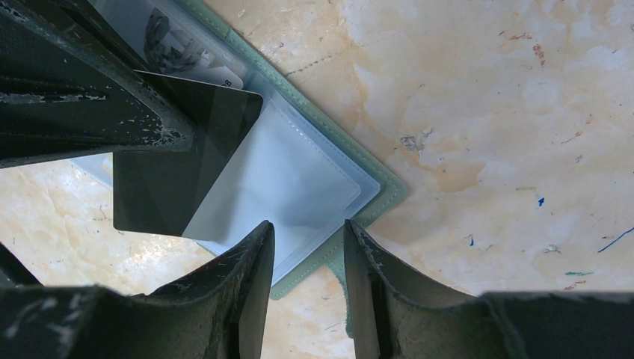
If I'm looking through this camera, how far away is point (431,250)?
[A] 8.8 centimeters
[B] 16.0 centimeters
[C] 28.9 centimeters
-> B
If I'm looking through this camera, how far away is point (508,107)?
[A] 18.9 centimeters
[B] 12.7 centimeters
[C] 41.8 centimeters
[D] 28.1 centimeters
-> B
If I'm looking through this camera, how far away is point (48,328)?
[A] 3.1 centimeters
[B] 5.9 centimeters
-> A
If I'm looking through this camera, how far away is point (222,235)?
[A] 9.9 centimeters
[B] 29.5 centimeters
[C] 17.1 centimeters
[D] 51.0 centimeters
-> C
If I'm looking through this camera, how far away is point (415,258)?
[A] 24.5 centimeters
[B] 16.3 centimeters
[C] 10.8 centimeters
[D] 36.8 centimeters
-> B
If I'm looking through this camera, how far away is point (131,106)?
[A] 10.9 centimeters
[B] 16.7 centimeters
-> A
